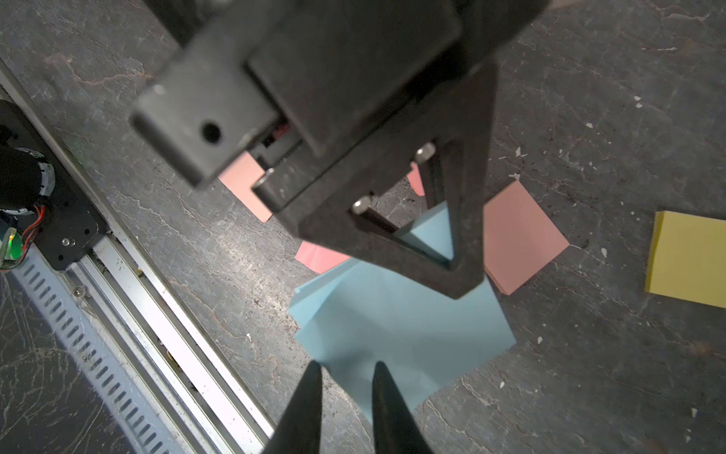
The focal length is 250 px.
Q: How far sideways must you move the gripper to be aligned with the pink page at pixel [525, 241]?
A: Looks like 6.9 inches to the right.
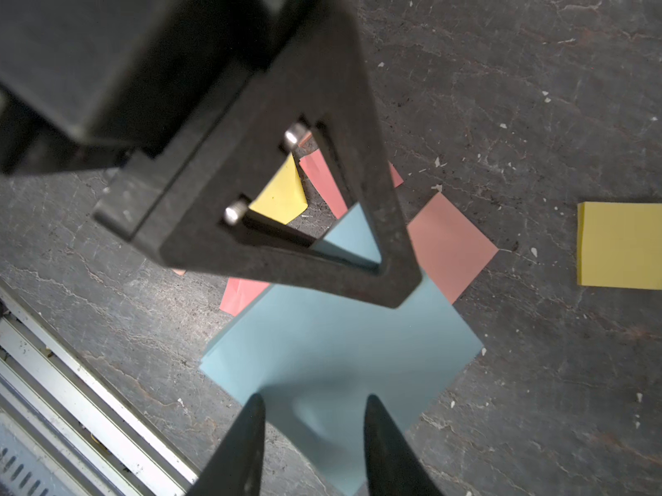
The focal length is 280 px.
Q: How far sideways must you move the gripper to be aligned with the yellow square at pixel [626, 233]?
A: Looks like 11.8 inches to the right.
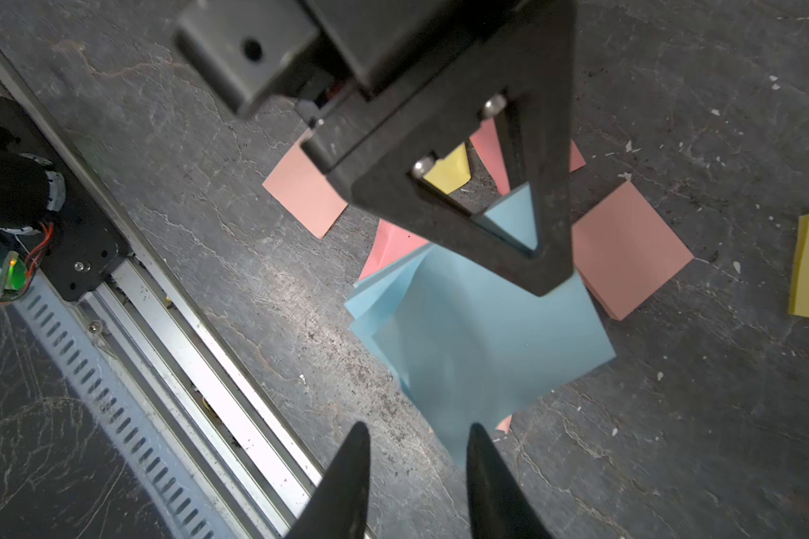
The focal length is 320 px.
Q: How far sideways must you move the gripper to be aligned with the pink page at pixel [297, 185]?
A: Looks like 4.6 inches to the left.
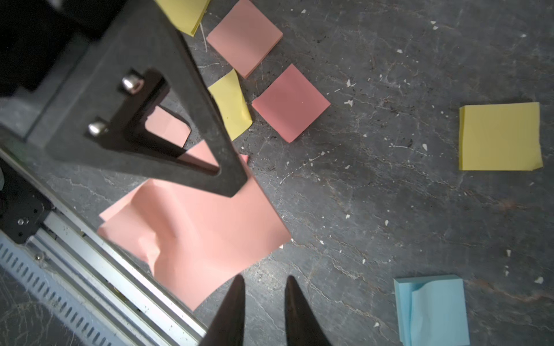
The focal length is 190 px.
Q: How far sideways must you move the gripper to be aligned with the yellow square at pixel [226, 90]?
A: Looks like 2.3 inches to the left.
